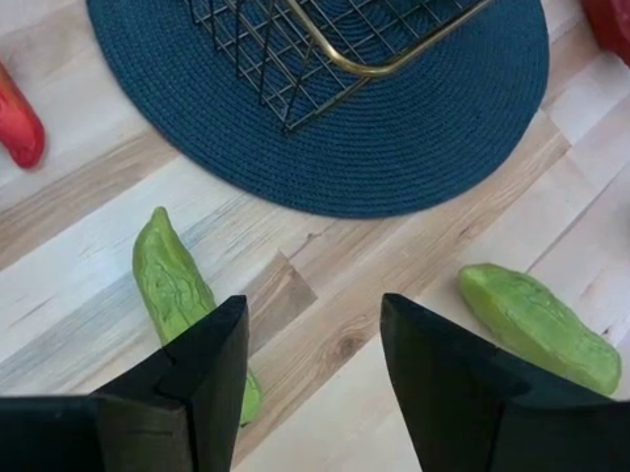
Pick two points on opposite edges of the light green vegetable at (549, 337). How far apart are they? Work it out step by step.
Real span ≈ 12.0 cm
Endpoints: (470, 266), (610, 392)
Apparent span = √((610 − 470)² + (392 − 266)²) = 188 px
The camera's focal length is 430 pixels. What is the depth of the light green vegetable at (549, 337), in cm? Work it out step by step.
Depth = focal length × real span / apparent span = 430 × 12.0 / 188 = 27.4 cm
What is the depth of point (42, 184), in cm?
26.1
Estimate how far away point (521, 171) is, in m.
0.343
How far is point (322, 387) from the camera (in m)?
0.271
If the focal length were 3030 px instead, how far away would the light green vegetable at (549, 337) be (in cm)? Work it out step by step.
Depth = focal length × real span / apparent span = 3030 × 12.0 / 188 = 193.4 cm
